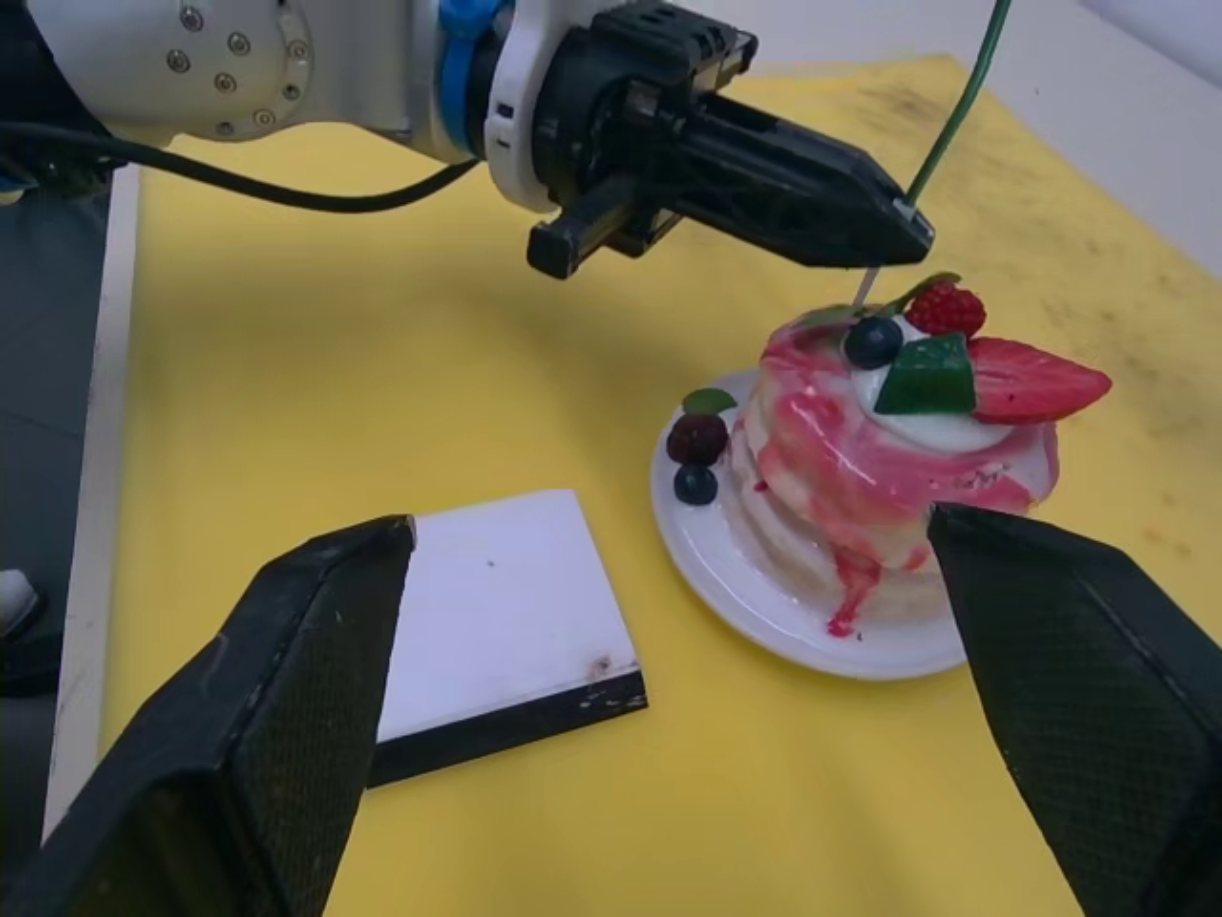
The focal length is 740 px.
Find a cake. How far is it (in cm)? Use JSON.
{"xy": [884, 411], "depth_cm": 18.1}
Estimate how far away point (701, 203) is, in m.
0.206
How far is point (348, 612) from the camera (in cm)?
7.9
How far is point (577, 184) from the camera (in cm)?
20.8
